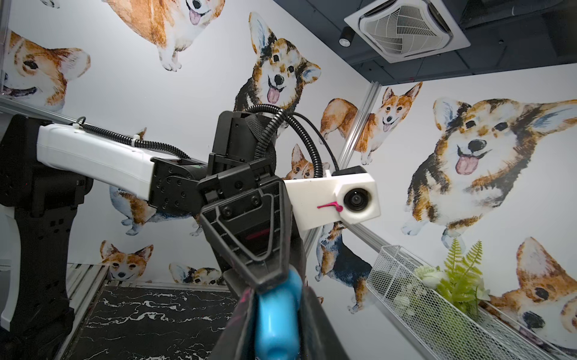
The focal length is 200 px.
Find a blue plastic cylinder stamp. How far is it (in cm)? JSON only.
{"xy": [277, 341], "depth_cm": 7.1}
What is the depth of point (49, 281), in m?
0.340
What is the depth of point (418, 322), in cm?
42.9
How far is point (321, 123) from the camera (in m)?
0.814
